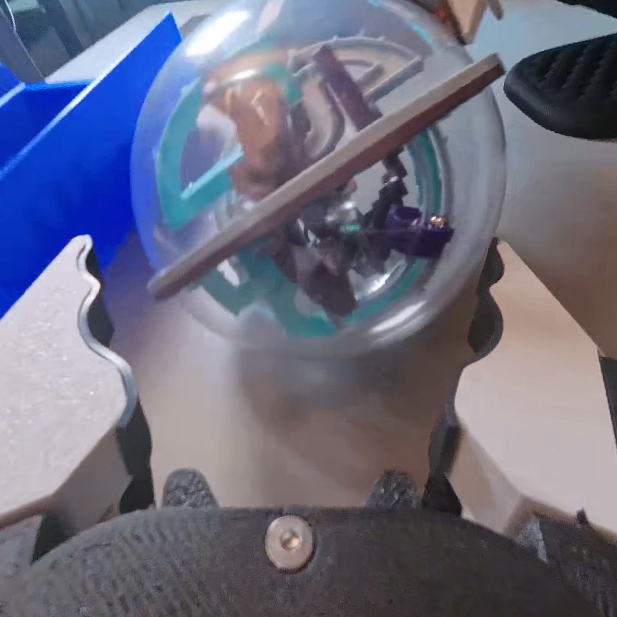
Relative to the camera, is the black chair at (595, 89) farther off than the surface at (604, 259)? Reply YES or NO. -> YES.
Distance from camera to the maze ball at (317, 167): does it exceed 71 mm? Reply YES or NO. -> YES.
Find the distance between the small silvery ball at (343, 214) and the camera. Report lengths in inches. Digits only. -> 4.7
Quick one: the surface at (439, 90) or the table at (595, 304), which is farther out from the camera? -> table at (595, 304)
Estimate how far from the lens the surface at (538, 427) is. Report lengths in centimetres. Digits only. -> 7.3
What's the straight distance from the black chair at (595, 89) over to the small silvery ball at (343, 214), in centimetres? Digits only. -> 30.5
